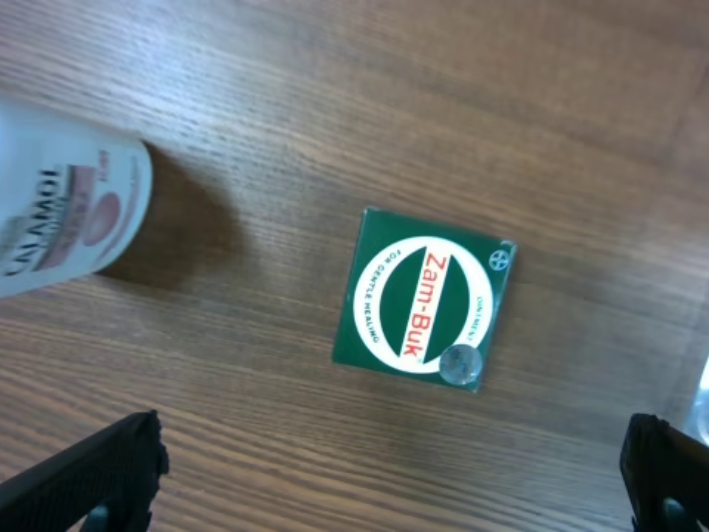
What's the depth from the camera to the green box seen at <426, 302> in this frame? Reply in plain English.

From where the picture was taken, the green box seen at <426, 302> is about 18.9 centimeters away.

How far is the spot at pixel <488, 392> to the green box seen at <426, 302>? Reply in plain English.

From the spot at pixel <488, 392> to the green box seen at <426, 302> it is 6.4 centimeters.

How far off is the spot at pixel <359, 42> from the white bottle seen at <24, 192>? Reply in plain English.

A string stretched from the white bottle seen at <24, 192> to the spot at pixel <359, 42> would measure 13.7 centimeters.

